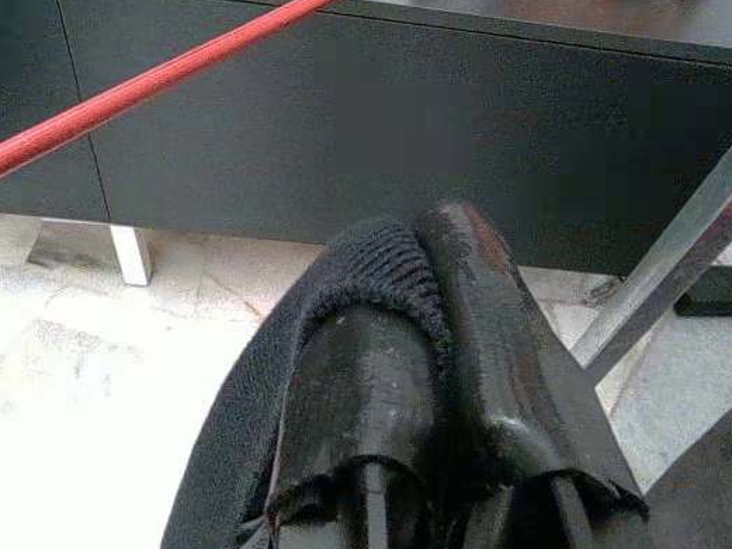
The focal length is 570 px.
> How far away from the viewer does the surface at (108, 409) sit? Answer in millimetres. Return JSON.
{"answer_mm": 727}
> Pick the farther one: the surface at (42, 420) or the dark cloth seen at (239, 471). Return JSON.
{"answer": "surface at (42, 420)"}
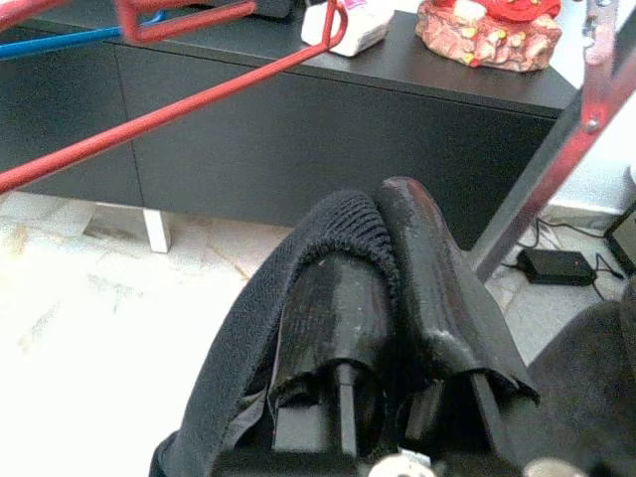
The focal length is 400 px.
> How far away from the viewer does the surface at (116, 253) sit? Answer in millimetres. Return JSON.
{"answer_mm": 878}
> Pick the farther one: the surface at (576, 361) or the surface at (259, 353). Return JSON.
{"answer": "surface at (576, 361)"}
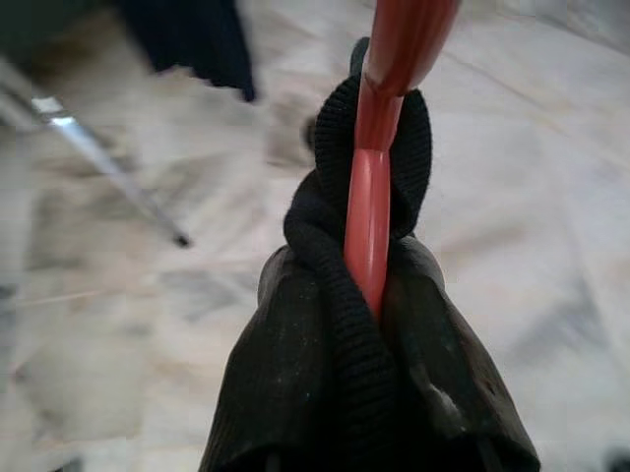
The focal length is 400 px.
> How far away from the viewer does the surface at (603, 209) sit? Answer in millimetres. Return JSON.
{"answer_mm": 792}
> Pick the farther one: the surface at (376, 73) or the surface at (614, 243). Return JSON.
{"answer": "surface at (614, 243)"}
